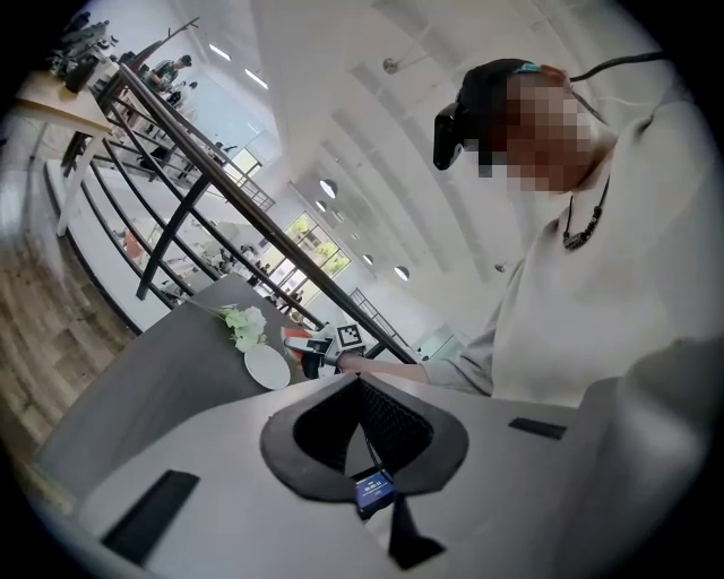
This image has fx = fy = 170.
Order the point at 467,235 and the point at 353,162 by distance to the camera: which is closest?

The point at 467,235, by the look of it.

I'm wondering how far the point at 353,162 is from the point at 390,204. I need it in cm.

Just about 155 cm.

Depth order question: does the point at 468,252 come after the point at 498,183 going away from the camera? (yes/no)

yes

